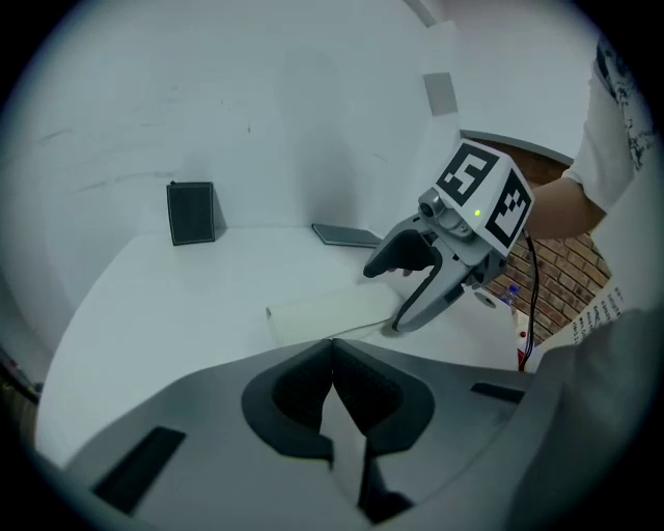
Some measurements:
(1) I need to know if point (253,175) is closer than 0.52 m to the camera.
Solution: Yes.
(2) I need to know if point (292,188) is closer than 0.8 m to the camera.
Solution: Yes.
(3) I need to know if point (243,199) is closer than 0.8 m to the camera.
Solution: Yes.
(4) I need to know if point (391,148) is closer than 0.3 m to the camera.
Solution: No.
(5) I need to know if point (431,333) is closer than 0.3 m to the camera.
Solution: Yes.
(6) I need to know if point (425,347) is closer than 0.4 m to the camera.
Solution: Yes.
